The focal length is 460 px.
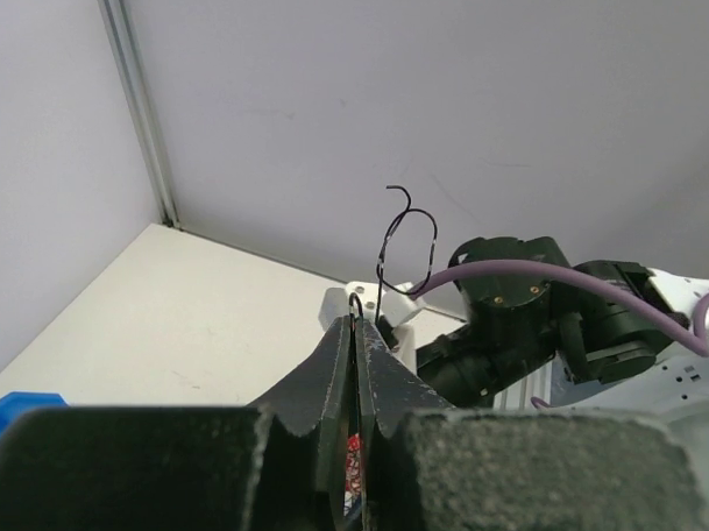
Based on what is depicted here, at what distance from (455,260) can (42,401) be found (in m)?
0.59

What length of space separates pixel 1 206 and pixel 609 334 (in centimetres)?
73.7

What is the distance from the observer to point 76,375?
0.70 m

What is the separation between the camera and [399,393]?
0.08 meters

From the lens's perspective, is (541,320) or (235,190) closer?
(541,320)

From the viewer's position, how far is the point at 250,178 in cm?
84.8

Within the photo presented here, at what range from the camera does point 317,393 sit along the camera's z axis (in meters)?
0.08

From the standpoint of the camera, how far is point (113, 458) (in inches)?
1.22

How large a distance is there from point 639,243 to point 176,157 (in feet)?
2.66

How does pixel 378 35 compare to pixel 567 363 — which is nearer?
pixel 567 363

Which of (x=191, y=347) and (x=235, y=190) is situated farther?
(x=235, y=190)

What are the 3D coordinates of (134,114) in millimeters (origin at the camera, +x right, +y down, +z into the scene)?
(-387, -265, 805)

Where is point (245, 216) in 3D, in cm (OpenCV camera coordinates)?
(-22.0, -9.9, 92.2)

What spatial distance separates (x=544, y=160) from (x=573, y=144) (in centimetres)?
4.2

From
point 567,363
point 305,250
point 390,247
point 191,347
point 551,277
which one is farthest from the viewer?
point 305,250

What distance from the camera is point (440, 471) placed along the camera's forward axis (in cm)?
3.0

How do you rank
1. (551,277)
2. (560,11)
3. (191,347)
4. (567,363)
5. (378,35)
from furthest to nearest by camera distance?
(191,347), (378,35), (560,11), (567,363), (551,277)

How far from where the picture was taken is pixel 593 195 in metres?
0.65

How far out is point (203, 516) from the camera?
2.9 centimetres

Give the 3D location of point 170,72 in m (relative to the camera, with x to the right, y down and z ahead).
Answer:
(-0.301, -0.315, 0.749)

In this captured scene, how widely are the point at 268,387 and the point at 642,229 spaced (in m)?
0.61

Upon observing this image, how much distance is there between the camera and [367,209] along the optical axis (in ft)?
2.64

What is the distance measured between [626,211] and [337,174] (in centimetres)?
44.4
